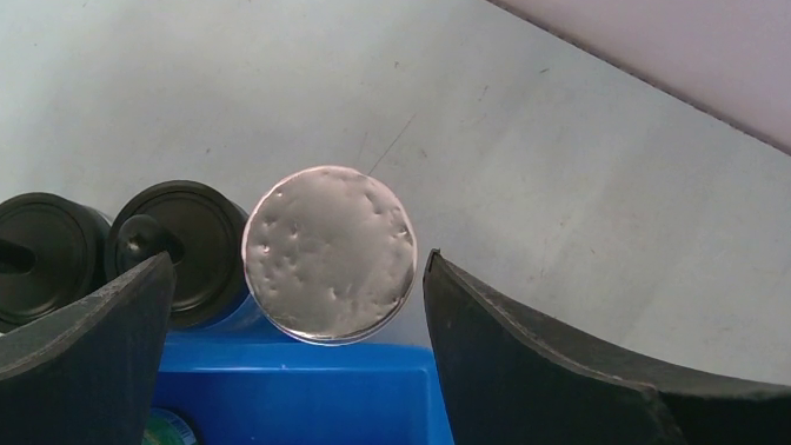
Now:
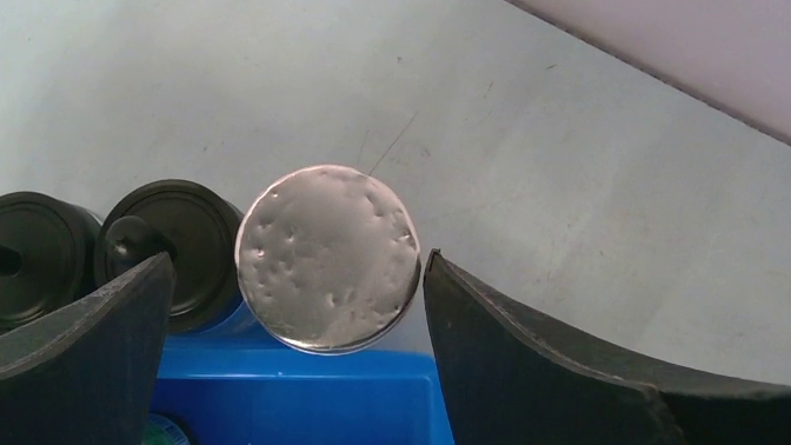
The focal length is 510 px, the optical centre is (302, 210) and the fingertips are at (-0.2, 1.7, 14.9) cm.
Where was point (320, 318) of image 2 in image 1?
[323, 310]
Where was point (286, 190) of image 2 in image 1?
[290, 189]
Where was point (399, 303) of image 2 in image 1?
[397, 295]
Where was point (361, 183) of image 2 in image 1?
[361, 182]
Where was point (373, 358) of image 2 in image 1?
[374, 351]
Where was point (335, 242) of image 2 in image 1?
[336, 238]
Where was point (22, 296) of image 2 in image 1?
[36, 292]
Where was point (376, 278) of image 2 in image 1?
[375, 272]
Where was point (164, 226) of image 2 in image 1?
[172, 225]
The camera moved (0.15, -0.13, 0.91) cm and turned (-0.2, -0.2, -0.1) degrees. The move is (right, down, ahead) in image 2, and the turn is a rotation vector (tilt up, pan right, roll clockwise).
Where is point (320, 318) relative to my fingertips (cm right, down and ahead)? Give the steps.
Match in image 1: (323, 310)
Lens distortion: small
Without the rotation = (323, 310) rotated by (0.2, 0.2, 0.1) degrees = (325, 308)
Parallax in y = 308 - 318 = -10 px
Pixels from centre = 308 - 210 = 98 px
Depth = (focal length * move down - pixels from centre * move ahead) / parallax = (510 * (-0.13) - 98 * 0.91) / (-10) = (-66.3 - 89.18) / (-10) = -155.48 / (-10) = 15.5 cm
Right of the camera = (x - centre x) * depth / focal length = (320 - 302) * 15.5 / 510 = 0.5 cm
Down from the camera = (y - centre y) * depth / focal length = (318 - 210) * 15.5 / 510 = 3.3 cm
From the fingertips = (right, down, depth) - fingertips = (0.5, 3.3, 15.5) - (-0.2, 1.7, 14.9) = (0.7, 1.6, 0.6) cm
Is that point where the fingertips would close? maybe
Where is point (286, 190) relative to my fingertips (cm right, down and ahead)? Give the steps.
Match in image 1: (290, 189)
Lens distortion: small
Without the rotation = (290, 189) rotated by (0.2, 0.2, 0.1) degrees = (292, 187)
Parallax in x = 292 - 286 = 6 px, too small to triangulate
Depth by eye ≈ 15.9 cm
Right of the camera = (x - centre x) * depth / focal length = (286 - 302) * 15.9 / 510 = -0.5 cm
Down from the camera = (y - centre y) * depth / focal length = (190 - 210) * 15.9 / 510 = -0.6 cm
From the fingertips = (right, down, depth) - fingertips = (-0.5, -0.6, 15.9) - (-0.2, 1.7, 14.9) = (-0.3, -2.3, 1.0) cm
Is that point where the fingertips would close? no
